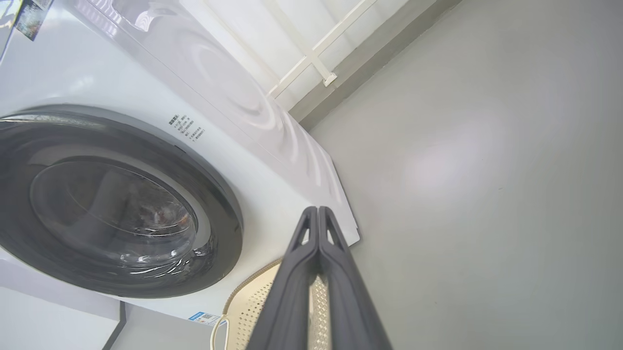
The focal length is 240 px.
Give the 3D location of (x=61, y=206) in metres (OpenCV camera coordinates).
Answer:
(-0.475, 0.022, 0.443)

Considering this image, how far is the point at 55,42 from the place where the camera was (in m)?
0.281

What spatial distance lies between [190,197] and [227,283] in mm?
326

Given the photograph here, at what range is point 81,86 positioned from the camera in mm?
319

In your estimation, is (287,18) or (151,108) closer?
(151,108)

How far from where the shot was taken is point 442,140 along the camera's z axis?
64.2cm

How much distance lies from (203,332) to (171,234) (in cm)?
57.1

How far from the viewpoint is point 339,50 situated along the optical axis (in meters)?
1.251

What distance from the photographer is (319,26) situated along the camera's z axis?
3.757 ft

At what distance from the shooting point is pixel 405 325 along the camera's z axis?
1.493ft

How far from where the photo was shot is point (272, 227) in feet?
1.772

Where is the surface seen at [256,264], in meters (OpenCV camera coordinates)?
(-0.135, 0.181, 0.617)

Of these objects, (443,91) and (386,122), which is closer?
(443,91)

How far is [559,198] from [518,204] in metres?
0.061

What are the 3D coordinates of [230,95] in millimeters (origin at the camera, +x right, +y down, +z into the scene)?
(-165, -212, 503)

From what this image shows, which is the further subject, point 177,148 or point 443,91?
point 443,91

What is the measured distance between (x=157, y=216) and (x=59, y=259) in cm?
24.9

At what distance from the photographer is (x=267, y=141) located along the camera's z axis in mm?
510

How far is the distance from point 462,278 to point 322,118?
39.28 inches

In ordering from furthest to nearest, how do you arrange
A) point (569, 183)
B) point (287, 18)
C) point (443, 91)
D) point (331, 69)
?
point (331, 69) → point (287, 18) → point (443, 91) → point (569, 183)

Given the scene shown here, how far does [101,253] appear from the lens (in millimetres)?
551

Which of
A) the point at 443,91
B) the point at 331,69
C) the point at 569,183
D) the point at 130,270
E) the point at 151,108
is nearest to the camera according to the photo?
the point at 151,108

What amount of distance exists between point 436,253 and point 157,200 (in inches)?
22.77
